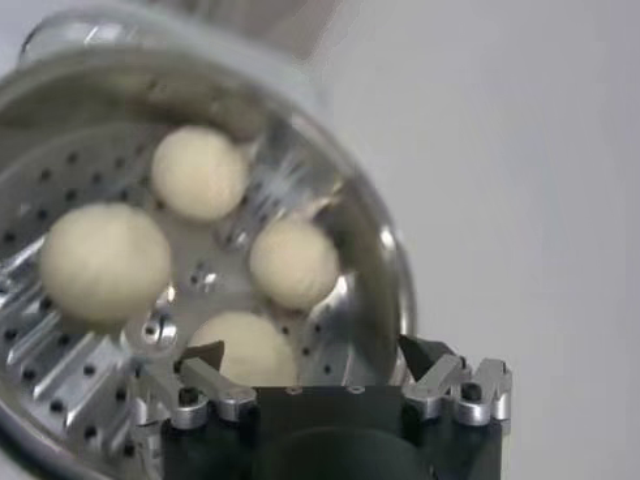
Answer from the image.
What's the camera's distance to the point at x=336, y=46 in m?
=> 0.811
The point at x=119, y=112 vs the point at x=613, y=326, which is nearer the lens?
=> point at x=119, y=112
please estimate depth for the point at x=557, y=451
(in m)
=> 0.426
Give the 3D distance separating the point at x=615, y=218 and the point at x=601, y=243. (in m)
=> 0.026
depth of the point at x=615, y=218
(in m)
=> 0.418
